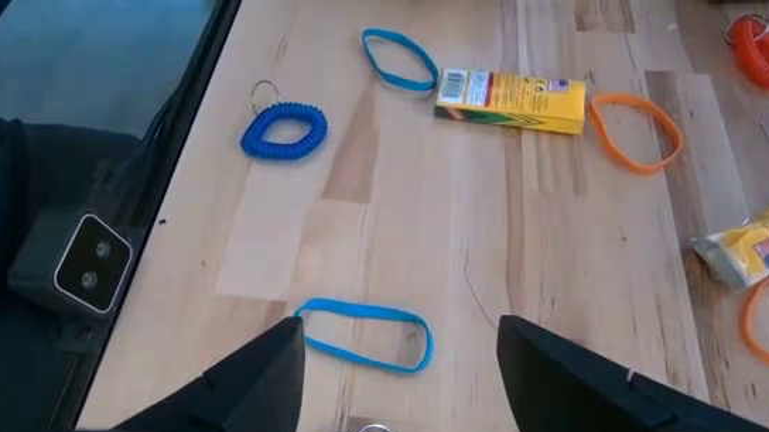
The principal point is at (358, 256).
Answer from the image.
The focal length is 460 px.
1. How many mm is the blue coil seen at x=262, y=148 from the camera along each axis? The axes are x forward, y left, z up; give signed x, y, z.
(300, 69, 69)
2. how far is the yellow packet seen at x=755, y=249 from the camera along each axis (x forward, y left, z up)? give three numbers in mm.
(236, -202, 3)
